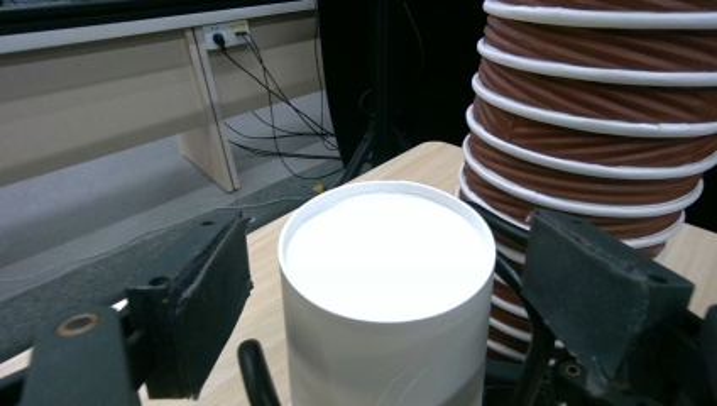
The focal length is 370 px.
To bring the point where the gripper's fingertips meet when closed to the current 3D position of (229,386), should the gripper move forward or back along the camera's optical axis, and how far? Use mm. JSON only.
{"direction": "forward", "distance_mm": 110}

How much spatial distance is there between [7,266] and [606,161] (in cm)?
175.5

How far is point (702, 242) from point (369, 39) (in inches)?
46.97

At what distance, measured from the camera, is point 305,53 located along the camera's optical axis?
61.10 inches

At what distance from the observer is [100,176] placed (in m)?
1.775

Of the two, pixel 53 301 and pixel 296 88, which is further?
pixel 296 88

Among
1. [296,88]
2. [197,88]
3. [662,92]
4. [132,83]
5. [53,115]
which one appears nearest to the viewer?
[662,92]

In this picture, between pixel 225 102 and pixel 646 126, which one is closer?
pixel 646 126

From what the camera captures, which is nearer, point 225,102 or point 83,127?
point 83,127

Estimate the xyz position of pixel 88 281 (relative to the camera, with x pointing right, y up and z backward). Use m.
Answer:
(-0.902, -0.262, -1.218)

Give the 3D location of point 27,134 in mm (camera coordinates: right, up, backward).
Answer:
(-984, 205, -1084)

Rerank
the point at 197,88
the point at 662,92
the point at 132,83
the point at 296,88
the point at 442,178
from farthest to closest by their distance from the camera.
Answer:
1. the point at 296,88
2. the point at 197,88
3. the point at 132,83
4. the point at 442,178
5. the point at 662,92

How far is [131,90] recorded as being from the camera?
1208 mm

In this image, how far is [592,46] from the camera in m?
0.103

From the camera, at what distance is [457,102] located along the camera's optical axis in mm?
1256

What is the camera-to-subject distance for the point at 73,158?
3.886 feet

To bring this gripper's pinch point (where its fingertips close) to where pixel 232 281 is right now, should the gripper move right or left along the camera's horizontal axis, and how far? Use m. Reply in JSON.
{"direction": "left", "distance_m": 0.041}

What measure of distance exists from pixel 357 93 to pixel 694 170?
4.485 feet

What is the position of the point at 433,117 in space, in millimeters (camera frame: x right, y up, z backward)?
(276, 315, -1344)

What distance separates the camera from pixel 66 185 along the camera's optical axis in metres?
1.722

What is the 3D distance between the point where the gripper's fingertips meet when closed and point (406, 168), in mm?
334

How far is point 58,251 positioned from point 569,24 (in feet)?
5.611

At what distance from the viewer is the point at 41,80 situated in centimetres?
105.3

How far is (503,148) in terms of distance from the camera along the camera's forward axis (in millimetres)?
132

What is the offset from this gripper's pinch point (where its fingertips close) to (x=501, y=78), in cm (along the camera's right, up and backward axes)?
(4.1, 5.1, -1.5)

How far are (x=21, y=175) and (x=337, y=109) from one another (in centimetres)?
104.0

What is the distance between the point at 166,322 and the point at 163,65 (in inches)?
55.85
